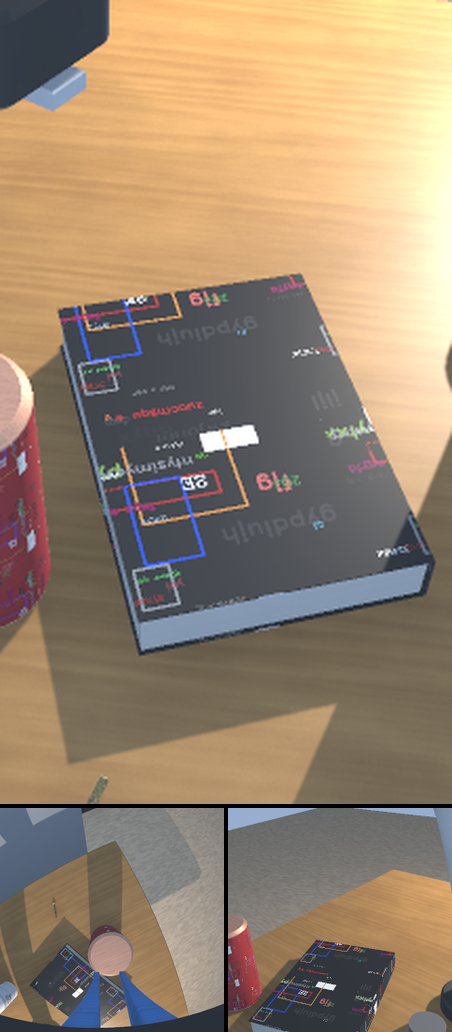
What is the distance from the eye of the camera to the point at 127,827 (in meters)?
1.153

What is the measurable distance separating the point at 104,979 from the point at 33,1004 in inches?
8.35

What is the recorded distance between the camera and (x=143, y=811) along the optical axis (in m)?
1.160

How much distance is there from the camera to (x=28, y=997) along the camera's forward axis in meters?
0.320

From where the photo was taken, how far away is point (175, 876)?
3.996 ft

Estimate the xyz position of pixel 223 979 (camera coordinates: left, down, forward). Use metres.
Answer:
(-1.301, 0.664, 1.353)

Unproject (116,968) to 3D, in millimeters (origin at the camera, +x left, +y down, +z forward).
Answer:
(-7, 68, 213)

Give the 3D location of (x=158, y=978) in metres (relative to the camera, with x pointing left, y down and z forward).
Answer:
(-0.119, 0.143, 0.351)

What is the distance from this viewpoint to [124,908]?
0.333 metres

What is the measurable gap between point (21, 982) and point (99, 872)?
33.0 cm

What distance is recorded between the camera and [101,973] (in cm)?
21.3

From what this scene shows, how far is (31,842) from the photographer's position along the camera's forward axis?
48.9cm

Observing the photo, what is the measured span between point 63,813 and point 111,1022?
669 mm

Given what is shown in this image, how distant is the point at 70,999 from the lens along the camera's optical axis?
30.4cm

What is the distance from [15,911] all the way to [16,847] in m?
0.325

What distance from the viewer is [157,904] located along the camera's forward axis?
3.977 feet
